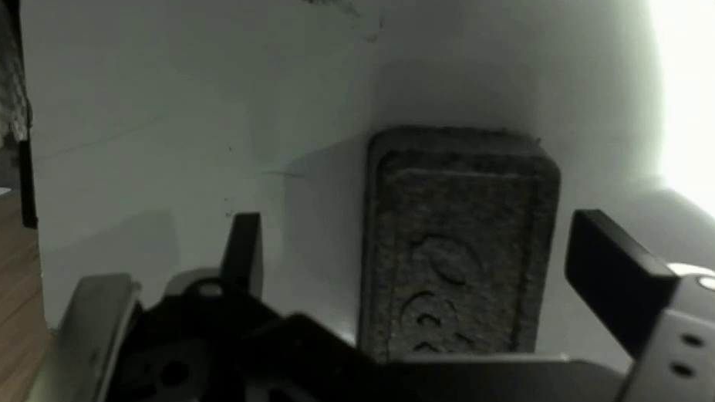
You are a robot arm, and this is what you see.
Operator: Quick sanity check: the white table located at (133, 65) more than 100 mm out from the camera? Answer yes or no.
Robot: Yes
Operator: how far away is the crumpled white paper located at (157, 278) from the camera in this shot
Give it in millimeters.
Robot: Crumpled white paper not visible
